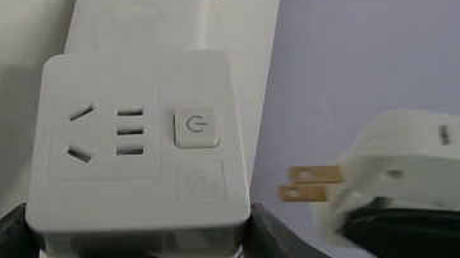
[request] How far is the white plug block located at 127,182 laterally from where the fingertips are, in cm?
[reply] left by 0.3 centimeters
